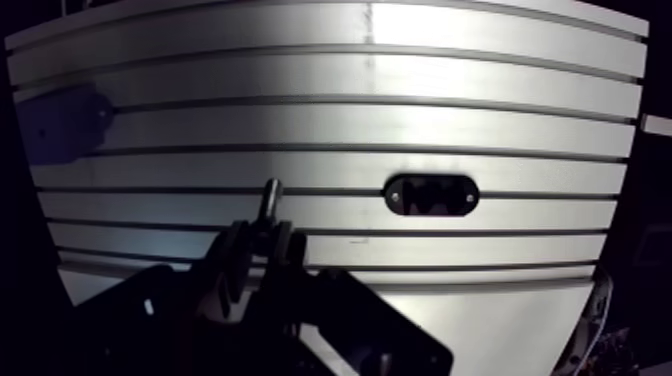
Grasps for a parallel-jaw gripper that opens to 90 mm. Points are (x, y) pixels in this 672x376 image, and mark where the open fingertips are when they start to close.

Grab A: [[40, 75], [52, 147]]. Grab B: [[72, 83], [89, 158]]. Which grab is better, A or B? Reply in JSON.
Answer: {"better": "B", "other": "finger_hits_object"}

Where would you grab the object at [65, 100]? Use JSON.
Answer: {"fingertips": [[66, 84], [82, 159]]}

